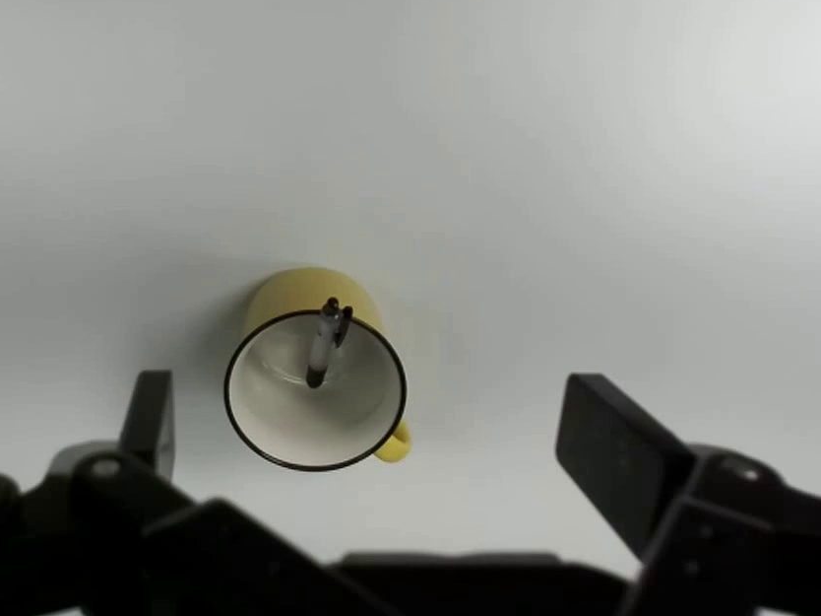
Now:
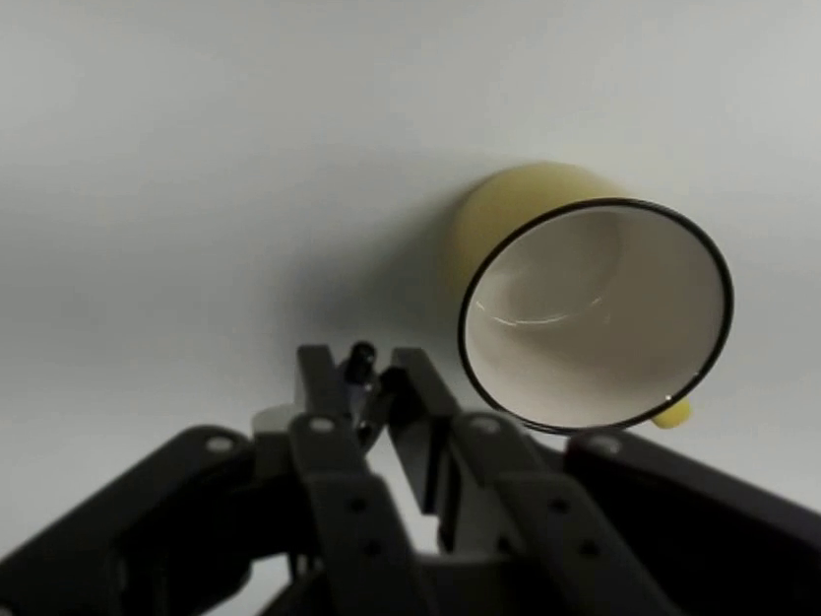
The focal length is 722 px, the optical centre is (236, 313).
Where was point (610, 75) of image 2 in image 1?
[353, 207]
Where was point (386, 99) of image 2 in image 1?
[197, 215]
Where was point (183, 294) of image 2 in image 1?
[53, 350]
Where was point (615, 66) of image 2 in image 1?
[356, 202]
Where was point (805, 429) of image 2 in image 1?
[520, 465]
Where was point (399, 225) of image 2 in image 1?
[212, 305]
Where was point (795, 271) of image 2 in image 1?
[497, 350]
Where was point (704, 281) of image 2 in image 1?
[392, 362]
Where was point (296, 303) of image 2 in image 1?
[139, 359]
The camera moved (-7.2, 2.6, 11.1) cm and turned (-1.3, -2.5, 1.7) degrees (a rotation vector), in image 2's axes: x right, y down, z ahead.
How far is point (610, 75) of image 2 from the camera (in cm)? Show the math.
Match in image 1: (353, 207)
Lens distortion: small
Corrected for the turn = (353, 207) rotated by (1.3, 2.5, -1.7) degrees = (383, 185)
Disparity in x = 383 − 610 = -227 px
Pixels from centre = 383 − 236 = 147 px
Depth = (focal length × move right − pixels from centre × move ahead) ÷ disparity = (722 × (-7.2) − 147 × 11.1) ÷ (-227) = (-5198.4 − 1631.7) ÷ (-227) = -6830.1 ÷ (-227) = 30.1 cm
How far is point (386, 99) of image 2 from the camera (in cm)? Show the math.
Match in image 1: (197, 215)
Lens distortion: small
Corrected for the turn = (197, 215) rotated by (1.3, 2.5, -1.7) degrees = (225, 199)
Disparity in x = 225 − 386 = -161 px
Pixels from centre = 225 − 236 = -11 px
Depth = (focal length × move right − pixels from centre × move ahead) ÷ disparity = (722 × (-7.2) − (-11) × 11.1) ÷ (-161) = (-5198.4 − (-122.1)) ÷ (-161) = -5076.3 ÷ (-161) = 31.5 cm
